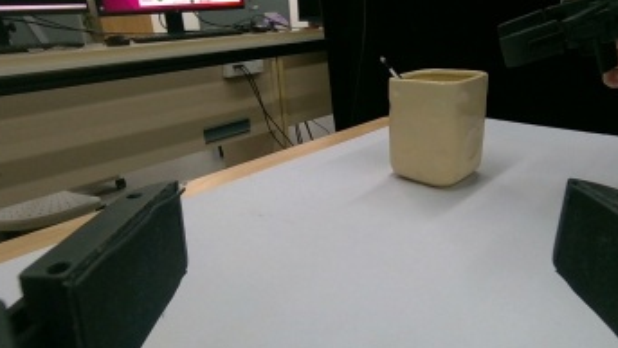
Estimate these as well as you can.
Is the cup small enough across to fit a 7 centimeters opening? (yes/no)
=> No.
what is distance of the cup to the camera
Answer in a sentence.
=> As far as I can tell, the cup is 36.8 centimeters from the camera.
